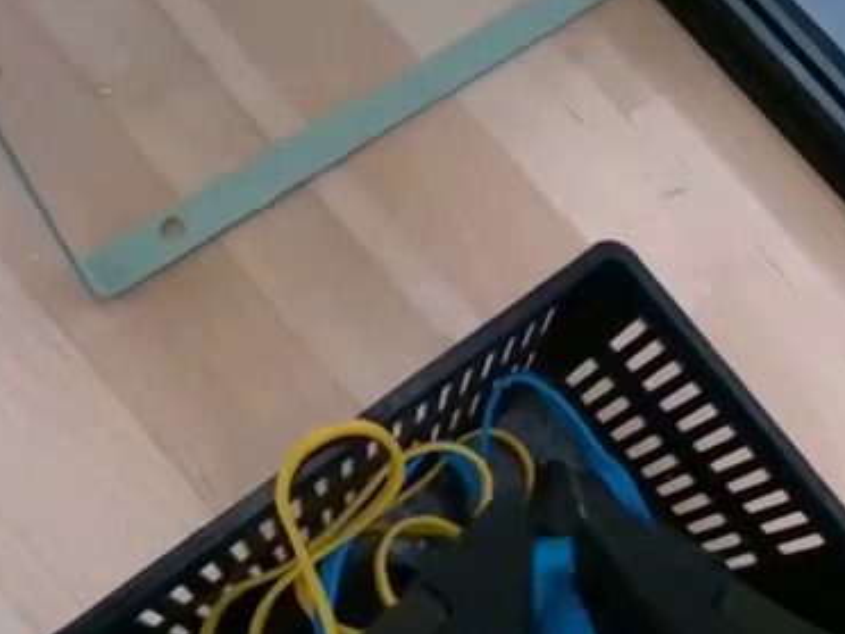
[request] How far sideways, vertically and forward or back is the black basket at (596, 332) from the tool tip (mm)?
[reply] 17 mm right, 2 mm up and 94 mm forward in the hand's frame.
